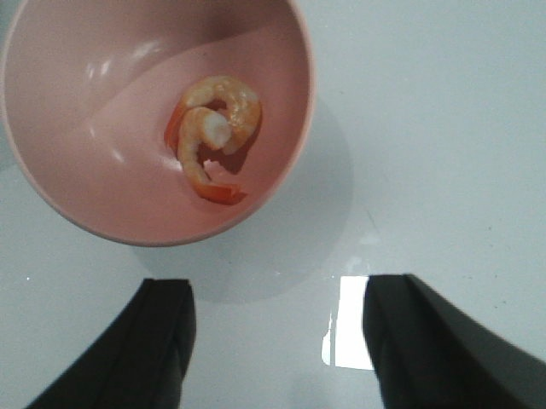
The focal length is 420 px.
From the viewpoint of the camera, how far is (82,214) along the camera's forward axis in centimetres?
18.7

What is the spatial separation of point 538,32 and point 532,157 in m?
0.066

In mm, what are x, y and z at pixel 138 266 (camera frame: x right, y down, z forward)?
(-77, 42, 245)

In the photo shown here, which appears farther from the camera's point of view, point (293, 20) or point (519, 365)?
point (293, 20)

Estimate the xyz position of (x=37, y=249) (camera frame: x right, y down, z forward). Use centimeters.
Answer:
(-13.7, 3.2, 25.0)

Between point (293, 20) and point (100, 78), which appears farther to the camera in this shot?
point (100, 78)

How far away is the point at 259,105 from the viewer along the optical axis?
22.0 cm

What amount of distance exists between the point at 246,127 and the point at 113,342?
13.9cm

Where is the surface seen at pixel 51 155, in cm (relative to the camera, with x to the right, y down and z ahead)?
(-10.2, -1.8, 19.8)

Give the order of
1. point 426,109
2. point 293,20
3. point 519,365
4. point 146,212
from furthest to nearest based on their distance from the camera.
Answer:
point 426,109, point 146,212, point 293,20, point 519,365

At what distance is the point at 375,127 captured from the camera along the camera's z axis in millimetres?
231

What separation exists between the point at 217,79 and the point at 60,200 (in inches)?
3.88

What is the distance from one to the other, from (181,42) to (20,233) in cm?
14.6

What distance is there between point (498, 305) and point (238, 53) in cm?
19.3

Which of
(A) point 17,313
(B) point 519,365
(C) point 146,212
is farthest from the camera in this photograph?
(A) point 17,313

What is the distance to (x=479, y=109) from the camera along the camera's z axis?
0.743ft

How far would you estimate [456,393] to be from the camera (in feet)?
0.257

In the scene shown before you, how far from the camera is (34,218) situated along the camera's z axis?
24.9cm

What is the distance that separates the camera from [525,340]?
0.226 metres

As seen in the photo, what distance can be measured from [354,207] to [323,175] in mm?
25

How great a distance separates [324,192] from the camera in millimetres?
235

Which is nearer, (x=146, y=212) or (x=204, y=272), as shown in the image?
(x=146, y=212)

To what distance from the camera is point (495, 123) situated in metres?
0.226
